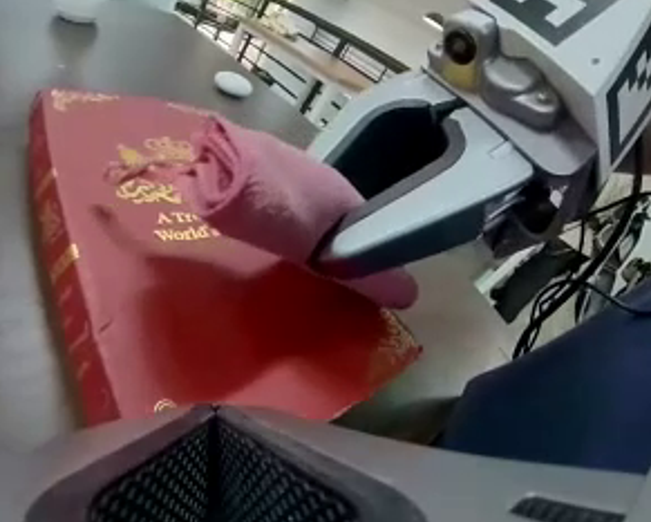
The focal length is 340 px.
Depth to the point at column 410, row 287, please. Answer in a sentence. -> I'd estimate 8.1 inches.
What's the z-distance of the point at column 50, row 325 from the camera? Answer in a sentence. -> The depth is 4.9 inches.
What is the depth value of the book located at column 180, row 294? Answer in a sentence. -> It's roughly 5.5 inches from the lens.
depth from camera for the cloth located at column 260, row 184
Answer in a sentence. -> The cloth located at column 260, row 184 sits about 4.2 inches away.
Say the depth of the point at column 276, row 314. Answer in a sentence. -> Its depth is about 6.6 inches.
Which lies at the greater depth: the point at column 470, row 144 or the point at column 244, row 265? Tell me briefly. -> The point at column 244, row 265, by depth.
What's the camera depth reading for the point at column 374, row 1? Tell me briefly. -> Roughly 181.5 inches.
